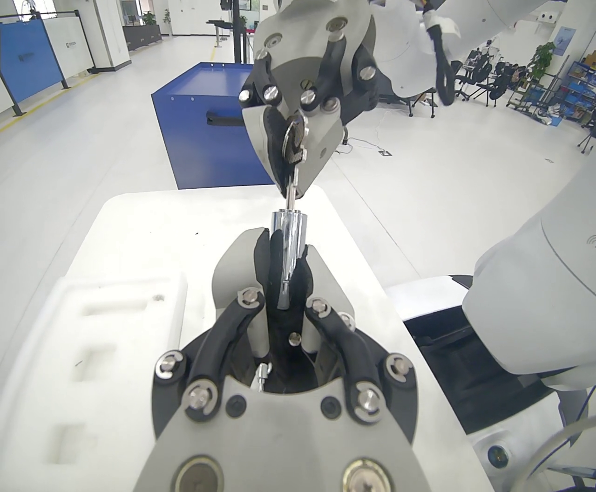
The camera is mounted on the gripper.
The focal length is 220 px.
Is distance camera to the surface at (379, 129) smaller than 500 centimetres? Format: JSON Answer: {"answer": true}
How much more distant from the viewpoint is the surface at (383, 233) than the surface at (101, 395) in cm? Format: JSON Answer: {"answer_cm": 125.9}
What's the camera depth reading for the surface at (194, 260) in cm? Format: JSON Answer: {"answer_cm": 45.3}
Tell me the distance between the surface at (217, 105) and the surface at (101, 395). Use cm. Format: JSON Answer: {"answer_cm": 62.4}
